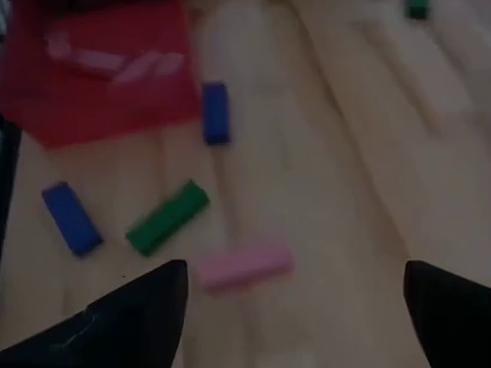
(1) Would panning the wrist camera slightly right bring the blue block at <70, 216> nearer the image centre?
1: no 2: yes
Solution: 1
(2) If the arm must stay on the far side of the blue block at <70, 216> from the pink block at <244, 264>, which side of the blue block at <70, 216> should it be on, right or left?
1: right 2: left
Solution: 2
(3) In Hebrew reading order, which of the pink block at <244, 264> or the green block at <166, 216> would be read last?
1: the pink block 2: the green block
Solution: 2
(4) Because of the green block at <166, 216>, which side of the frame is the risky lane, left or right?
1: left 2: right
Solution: 1
